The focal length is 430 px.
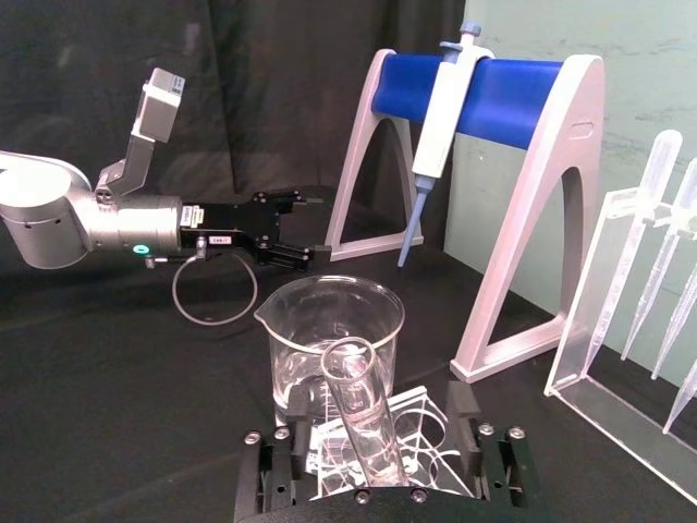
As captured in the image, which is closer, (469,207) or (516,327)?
(516,327)

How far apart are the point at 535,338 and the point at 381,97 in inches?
12.95

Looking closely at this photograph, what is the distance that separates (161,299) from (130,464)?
230 mm

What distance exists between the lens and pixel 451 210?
1.03 metres

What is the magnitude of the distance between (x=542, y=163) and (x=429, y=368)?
0.22 metres

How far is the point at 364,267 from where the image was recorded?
0.60 metres

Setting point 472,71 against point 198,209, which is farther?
point 198,209

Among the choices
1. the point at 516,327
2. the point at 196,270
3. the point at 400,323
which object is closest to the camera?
the point at 400,323

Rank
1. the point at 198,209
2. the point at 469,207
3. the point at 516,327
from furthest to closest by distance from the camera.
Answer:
1. the point at 469,207
2. the point at 516,327
3. the point at 198,209

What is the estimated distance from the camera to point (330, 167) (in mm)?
941

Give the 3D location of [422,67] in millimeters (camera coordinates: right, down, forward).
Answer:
(81, -211, 462)

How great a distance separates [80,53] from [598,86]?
72.1 cm

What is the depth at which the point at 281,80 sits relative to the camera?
0.82 m

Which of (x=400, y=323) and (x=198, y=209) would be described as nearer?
(x=400, y=323)

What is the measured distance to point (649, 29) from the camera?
0.60 metres

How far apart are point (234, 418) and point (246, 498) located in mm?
250

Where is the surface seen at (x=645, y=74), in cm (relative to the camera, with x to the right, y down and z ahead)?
(43.4, -27.4, 61.9)

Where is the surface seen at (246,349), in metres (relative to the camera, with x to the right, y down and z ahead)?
(-0.102, 0.088, 0.433)

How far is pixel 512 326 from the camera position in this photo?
0.49m

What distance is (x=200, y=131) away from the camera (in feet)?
2.58

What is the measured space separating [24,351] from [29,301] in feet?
0.34

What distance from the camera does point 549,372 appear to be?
0.41 m

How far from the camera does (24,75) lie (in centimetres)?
64.4
